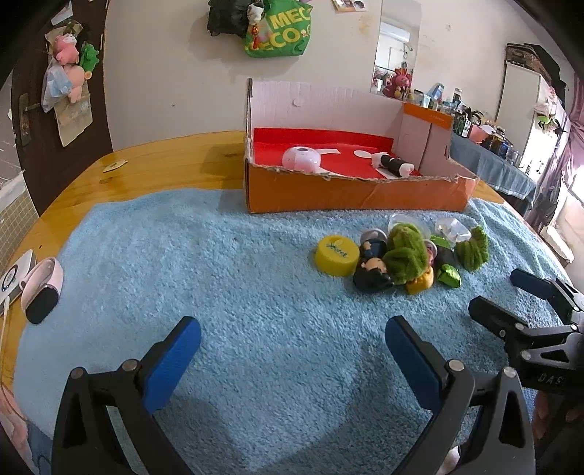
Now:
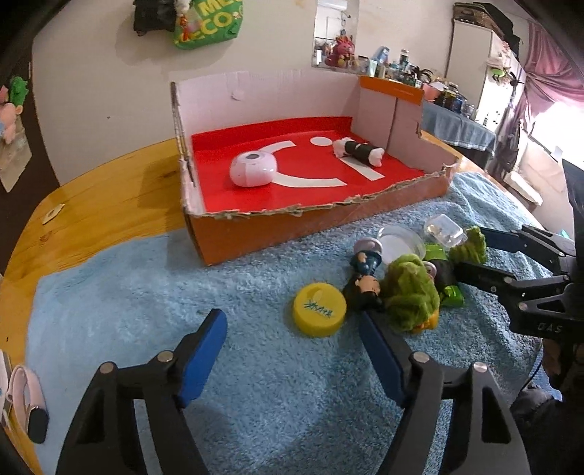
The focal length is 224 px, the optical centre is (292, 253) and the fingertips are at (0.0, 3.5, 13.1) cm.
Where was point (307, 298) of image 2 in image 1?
[329, 241]
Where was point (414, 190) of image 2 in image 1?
[429, 192]
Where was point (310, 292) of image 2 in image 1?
[332, 239]
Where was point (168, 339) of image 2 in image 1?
[204, 252]
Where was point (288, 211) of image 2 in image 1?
[321, 175]
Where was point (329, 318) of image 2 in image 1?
[344, 258]
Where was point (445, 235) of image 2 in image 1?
[454, 235]
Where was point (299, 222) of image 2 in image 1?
[328, 191]
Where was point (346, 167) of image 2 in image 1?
[379, 175]
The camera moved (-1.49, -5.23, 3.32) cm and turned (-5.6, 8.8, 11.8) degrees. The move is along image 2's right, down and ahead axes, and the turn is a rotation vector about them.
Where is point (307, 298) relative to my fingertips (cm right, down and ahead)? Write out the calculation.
Same point in image 1: (329, 241)
Lens distortion: small
Without the rotation = (329, 241) rotated by (5.6, -8.8, -11.8) degrees = (289, 215)
Shift in y = 215 - 298 = -83 px
Pixels from centre = 215 - 253 = -38 px
Depth = (focal length * move down - pixels from centre * move ahead) / shift = (224 * (-5.23) - (-38) * 3.32) / (-83) = (-1171.52 - (-126.16)) / (-83) = -1045.36 / (-83) = 12.6 cm
Right of the camera = (x - centre x) * depth / focal length = (307 - 292) * 12.6 / 224 = 0.8 cm
Down from the camera = (y - centre y) * depth / focal length = (298 - 253) * 12.6 / 224 = 2.5 cm
Offset = (right, down, depth) - fingertips = (0.8, 2.5, 12.6) - (0.0, 3.5, 13.1) = (0.8, -1.0, -0.5) cm
Between the fingers? maybe
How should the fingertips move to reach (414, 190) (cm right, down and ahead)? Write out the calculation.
Same point in image 1: (429, 192)
Lens distortion: too large to triangulate
Estimated depth: about 17.6 cm
Right of the camera: about 11.0 cm
Down from the camera: about -5.7 cm
Offset = (right, down, depth) - fingertips = (11.0, -5.7, 17.6) - (0.0, 3.5, 13.1) = (11.0, -9.2, 4.5) cm
Between the fingers? no
